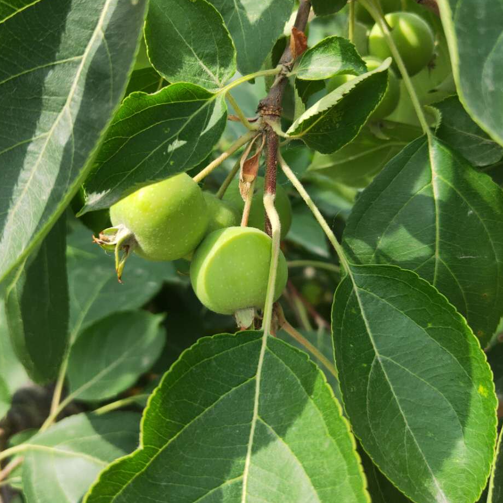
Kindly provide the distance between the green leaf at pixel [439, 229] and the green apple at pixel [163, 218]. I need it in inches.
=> 2.9 inches
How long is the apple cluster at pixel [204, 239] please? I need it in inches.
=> 1.9 inches
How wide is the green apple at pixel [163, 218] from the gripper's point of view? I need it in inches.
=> 1.0 inches
